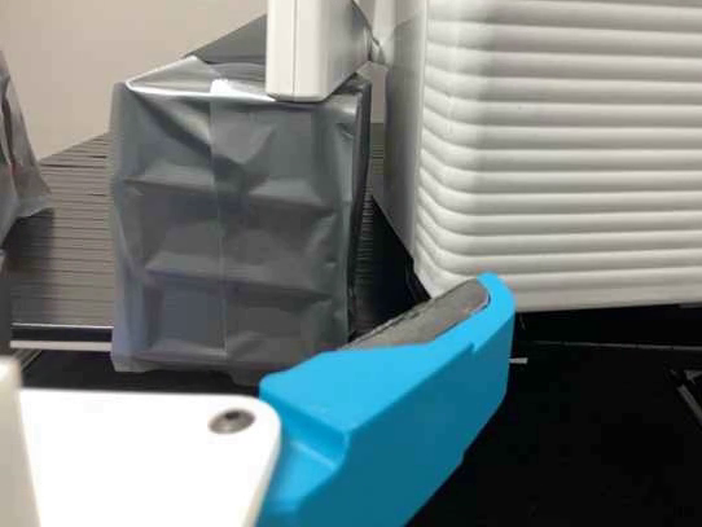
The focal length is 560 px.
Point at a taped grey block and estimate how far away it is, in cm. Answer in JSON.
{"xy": [235, 231], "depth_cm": 21.4}
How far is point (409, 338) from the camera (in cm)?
8.8
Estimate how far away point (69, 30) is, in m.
0.736
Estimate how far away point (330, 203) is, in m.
0.210
